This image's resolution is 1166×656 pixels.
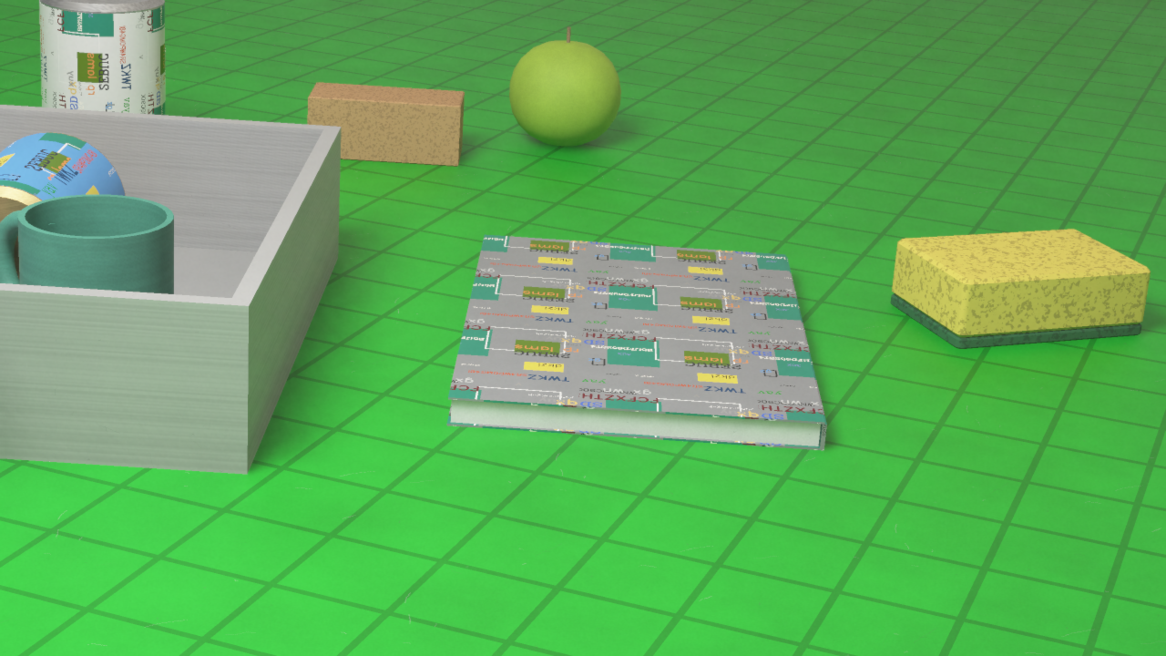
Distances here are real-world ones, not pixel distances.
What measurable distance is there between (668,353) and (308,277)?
0.603 ft

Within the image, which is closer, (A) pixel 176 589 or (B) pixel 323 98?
(A) pixel 176 589

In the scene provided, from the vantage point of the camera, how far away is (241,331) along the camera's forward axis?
853 mm

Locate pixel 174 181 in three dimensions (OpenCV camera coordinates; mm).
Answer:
(-223, -80, 1135)

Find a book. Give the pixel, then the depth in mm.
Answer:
(636, 344), 1014 mm

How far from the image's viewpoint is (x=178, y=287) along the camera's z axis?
1084mm

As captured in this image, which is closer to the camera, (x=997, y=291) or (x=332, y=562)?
(x=332, y=562)

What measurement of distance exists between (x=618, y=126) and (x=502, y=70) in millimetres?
179

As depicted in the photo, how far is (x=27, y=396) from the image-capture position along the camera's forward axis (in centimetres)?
86.4

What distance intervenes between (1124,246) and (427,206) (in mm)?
427

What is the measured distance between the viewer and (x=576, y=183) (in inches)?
52.40

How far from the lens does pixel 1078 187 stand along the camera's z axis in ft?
4.595

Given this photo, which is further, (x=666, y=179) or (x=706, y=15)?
(x=706, y=15)

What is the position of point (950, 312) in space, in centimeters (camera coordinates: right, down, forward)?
(19.1, -0.8, 108.1)

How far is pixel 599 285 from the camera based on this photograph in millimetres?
1096

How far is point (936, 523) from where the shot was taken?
871 millimetres

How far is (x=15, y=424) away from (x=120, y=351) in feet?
0.186

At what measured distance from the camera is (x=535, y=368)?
3.198 feet

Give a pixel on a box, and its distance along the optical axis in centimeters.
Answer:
(392, 122), 134.1 centimeters
